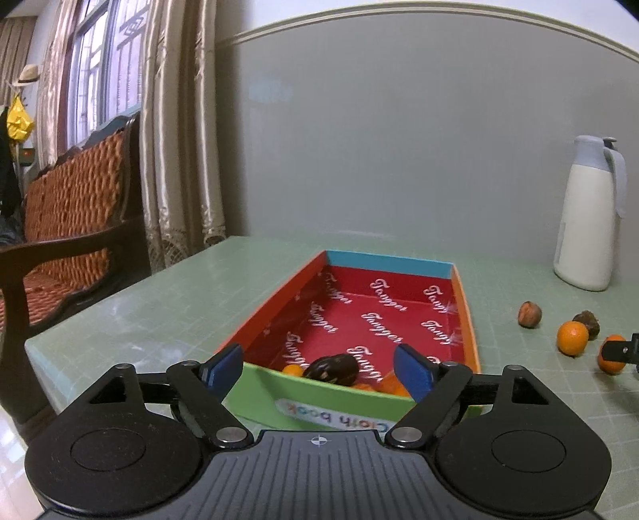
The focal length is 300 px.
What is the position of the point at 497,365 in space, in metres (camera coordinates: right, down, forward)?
(0.170, 0.084, 0.239)

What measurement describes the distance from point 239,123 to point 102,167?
1.566 feet

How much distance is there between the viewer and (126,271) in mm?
693

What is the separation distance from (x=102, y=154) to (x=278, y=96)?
0.601 meters

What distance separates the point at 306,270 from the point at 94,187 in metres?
0.849

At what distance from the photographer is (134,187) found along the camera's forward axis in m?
0.682

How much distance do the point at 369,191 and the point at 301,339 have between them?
0.405 m

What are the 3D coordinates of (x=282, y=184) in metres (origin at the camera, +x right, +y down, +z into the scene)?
(-0.086, -0.214, 0.671)

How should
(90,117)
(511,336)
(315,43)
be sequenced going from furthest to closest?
(90,117) → (315,43) → (511,336)

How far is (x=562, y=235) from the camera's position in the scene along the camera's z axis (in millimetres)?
396

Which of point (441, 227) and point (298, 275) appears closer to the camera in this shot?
point (298, 275)

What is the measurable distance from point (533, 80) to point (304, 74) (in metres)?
0.497

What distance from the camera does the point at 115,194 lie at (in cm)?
67.1

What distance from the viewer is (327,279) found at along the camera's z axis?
389 mm

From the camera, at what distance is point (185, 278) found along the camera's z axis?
1.478ft

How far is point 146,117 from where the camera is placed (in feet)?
1.825

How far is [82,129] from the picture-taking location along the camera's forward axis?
4.022 feet

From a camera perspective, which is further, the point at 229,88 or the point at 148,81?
the point at 229,88

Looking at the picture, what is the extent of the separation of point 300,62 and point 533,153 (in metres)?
0.533

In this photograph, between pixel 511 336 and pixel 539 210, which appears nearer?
pixel 511 336

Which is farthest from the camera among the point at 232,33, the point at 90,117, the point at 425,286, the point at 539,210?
the point at 90,117

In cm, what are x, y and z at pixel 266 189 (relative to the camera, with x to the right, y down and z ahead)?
(-12.6, -21.0, 69.0)

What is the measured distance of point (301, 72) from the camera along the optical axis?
559 mm
